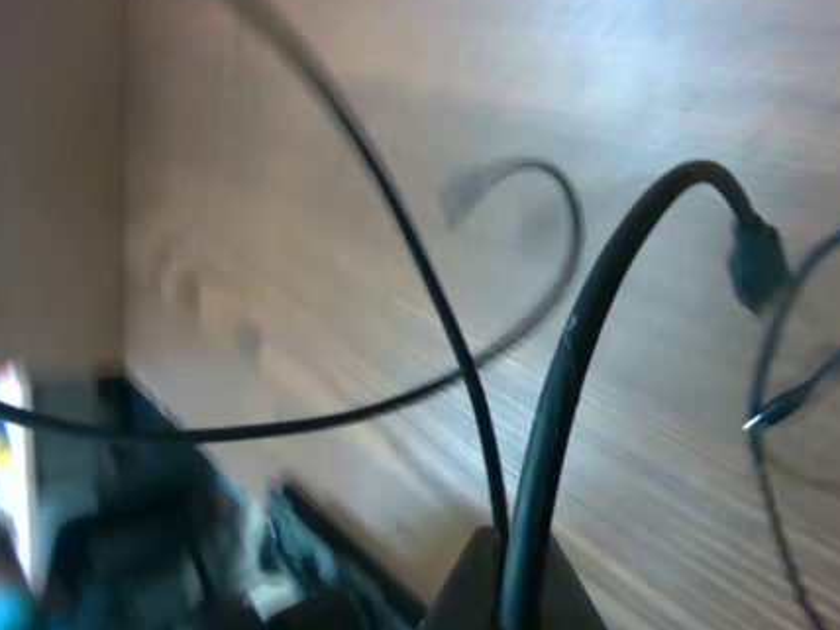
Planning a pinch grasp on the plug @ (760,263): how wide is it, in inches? Maybe 0.9in.
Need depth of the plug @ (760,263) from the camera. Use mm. 283mm, roughly.
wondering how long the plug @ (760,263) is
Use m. That's around 0.037m.
